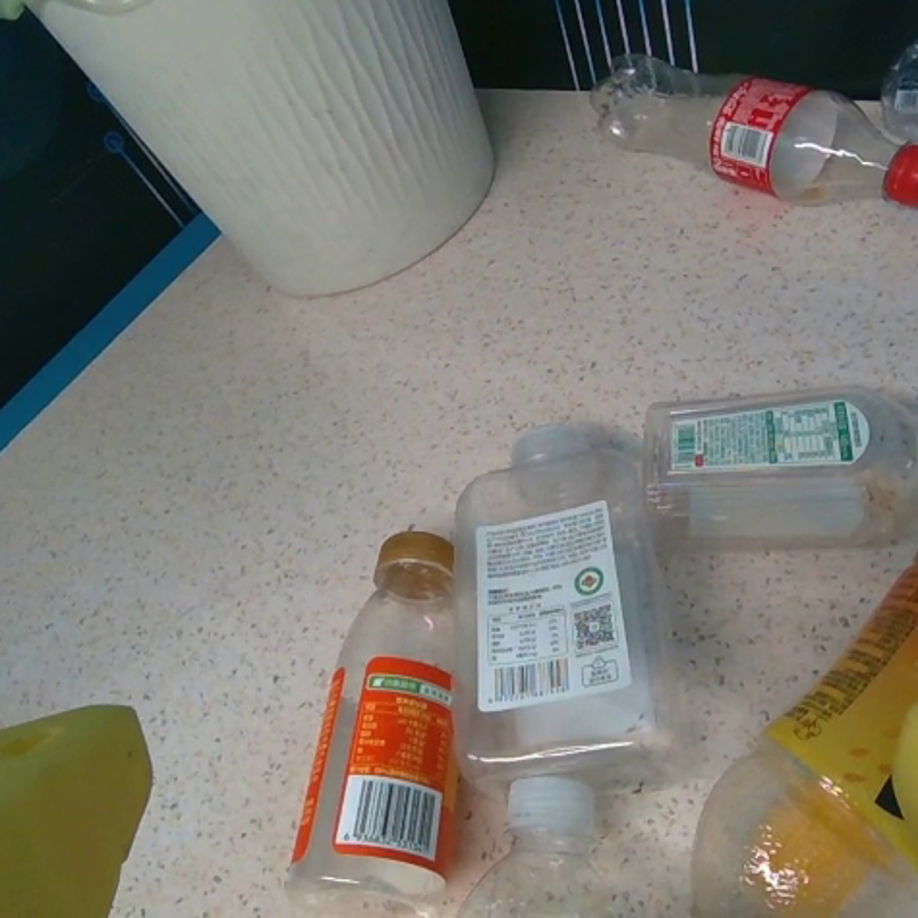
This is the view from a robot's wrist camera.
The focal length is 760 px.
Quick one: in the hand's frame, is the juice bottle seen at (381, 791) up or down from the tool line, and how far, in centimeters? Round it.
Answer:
Down: 16 cm.
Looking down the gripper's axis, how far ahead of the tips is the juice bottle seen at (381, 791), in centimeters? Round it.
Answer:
Roughly 12 cm.
